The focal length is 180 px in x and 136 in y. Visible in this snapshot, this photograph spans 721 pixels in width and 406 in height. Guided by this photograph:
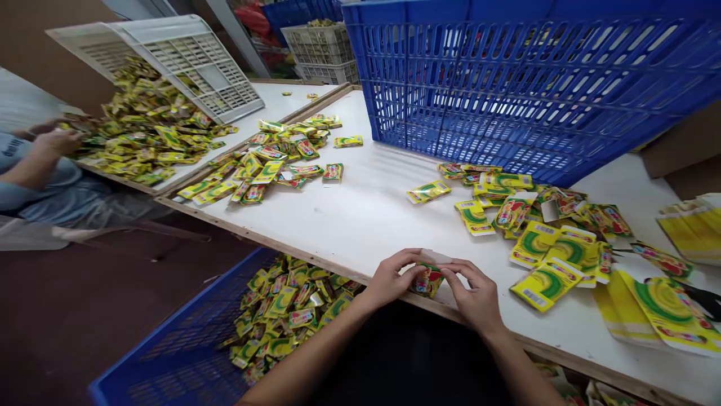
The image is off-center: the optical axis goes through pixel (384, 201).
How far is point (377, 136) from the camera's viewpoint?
67.5 centimetres

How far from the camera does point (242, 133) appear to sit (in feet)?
2.868

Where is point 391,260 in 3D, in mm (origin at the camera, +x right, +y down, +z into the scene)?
(12, 134, 307)

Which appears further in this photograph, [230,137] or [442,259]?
[230,137]

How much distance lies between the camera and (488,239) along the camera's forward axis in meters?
0.417

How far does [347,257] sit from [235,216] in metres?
0.389

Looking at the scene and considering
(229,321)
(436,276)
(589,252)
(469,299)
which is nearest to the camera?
(469,299)

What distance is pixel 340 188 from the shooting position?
56.1cm

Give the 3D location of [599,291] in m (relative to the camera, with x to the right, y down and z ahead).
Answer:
(0.386, 0.215, 0.322)

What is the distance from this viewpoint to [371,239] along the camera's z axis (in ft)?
1.467

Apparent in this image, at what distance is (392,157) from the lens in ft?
2.041

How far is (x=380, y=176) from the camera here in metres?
0.578

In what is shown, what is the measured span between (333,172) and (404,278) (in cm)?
44.5

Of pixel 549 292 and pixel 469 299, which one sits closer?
pixel 469 299

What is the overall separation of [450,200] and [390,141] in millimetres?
366

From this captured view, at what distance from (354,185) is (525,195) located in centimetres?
44.3

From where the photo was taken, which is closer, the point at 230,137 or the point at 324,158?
the point at 324,158

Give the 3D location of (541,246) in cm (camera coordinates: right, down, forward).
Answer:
(32.3, 12.4, 36.9)

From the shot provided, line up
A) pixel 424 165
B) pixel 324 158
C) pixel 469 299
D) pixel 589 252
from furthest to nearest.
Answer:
pixel 324 158 > pixel 424 165 > pixel 589 252 > pixel 469 299

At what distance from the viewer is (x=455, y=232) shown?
43.9 cm

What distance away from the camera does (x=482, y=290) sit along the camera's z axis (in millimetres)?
259

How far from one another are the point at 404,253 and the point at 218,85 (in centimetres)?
116.5

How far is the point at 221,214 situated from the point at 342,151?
46.3 cm
